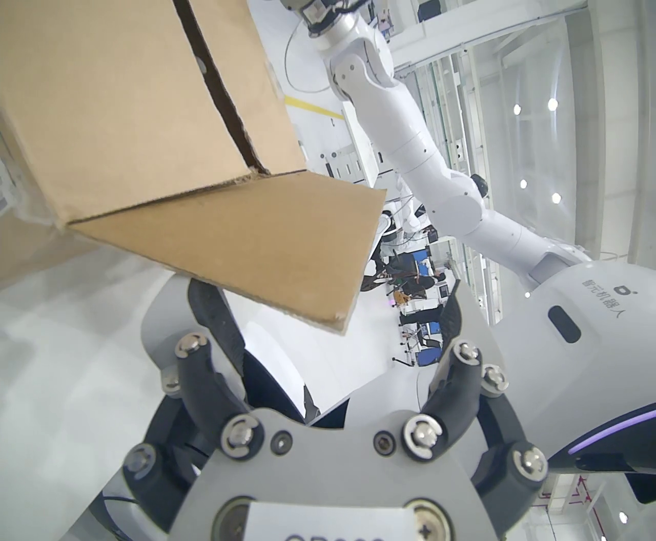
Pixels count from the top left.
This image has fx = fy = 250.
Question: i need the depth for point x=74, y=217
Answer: 3.8 inches

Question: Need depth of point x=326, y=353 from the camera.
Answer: 83.1 inches

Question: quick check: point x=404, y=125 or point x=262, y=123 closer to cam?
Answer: Point x=262, y=123

